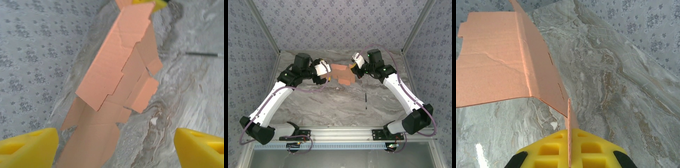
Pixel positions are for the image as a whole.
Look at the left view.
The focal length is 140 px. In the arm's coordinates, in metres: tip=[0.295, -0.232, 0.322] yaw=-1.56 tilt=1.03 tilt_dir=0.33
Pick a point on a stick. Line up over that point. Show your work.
Stick: at (204, 54)
Where the gripper would land: (173, 153)
Offset right in the picture: about 0.133 m
Offset up in the picture: about 0.247 m
Picture right, in the arm's axes = (cos(yaw), sin(yaw)) = (cos(-1.56), sin(-1.56)) = (0.011, -1.000)
Picture up, in the arm's axes = (-sin(yaw), cos(yaw)) = (1.000, 0.011)
Move = offset right * picture right + offset up * picture up = 0.133 * (0.011, -1.000) + 0.247 * (1.000, 0.011) = (0.248, -0.130) m
Target = tip + move = (0.295, -0.232) + (0.248, -0.130) = (0.543, -0.362) m
Distance to move = sqrt(0.248^2 + (-0.130)^2) = 0.280 m
Lined up to begin with (within 0.02 m)? 0.280 >= 0.02, so no
